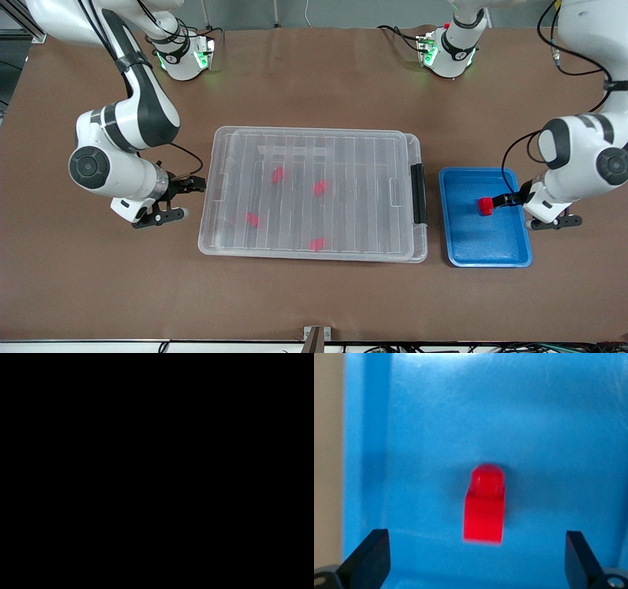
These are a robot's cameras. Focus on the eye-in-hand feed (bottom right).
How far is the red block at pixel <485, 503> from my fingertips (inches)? About 2.9 in.
